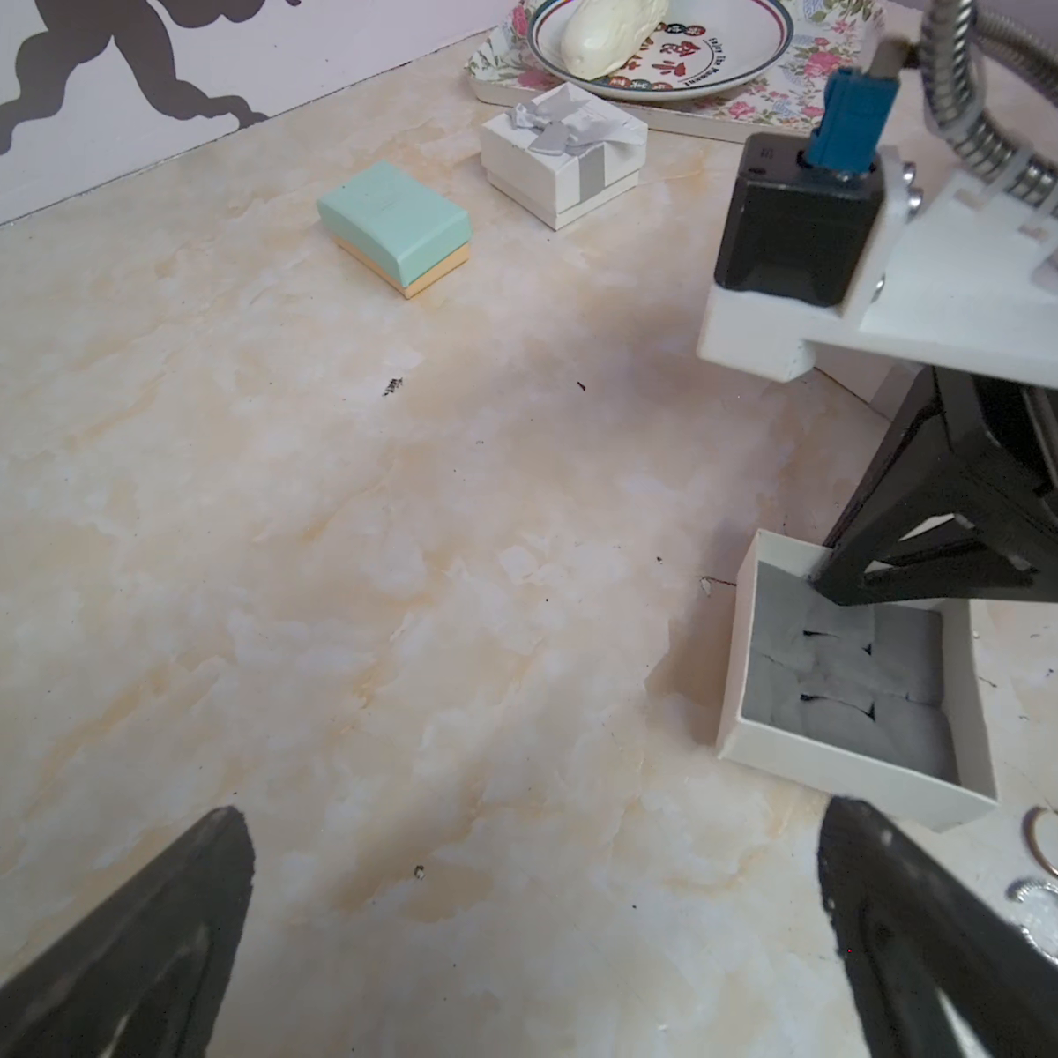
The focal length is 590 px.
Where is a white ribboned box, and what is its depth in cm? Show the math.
Position in the image: (565, 178)
Edge pixels: (498, 189), (629, 115)
Span in the image = √((629 − 498)² + (189 − 115)²) = 150 px
Real span ≈ 9.0 cm
Distance = focal length × real span ÷ span in the image = 590 × 9.0 ÷ 150 = 35.4 cm
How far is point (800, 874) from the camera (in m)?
0.191
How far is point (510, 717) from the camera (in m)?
0.220
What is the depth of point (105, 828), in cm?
20.5
